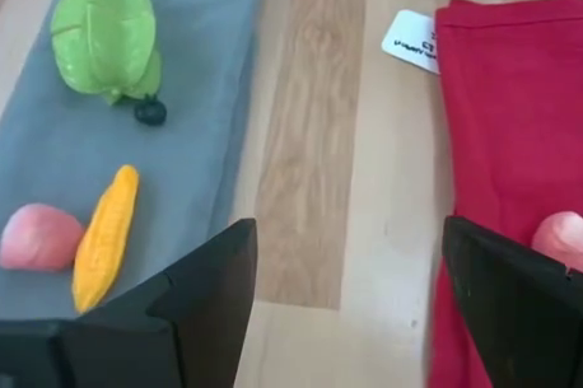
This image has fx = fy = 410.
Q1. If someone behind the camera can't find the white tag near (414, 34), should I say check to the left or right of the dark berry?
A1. Right

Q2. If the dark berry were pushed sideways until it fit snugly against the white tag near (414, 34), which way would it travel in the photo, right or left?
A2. Right

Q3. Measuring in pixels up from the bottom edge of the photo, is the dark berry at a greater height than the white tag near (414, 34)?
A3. No

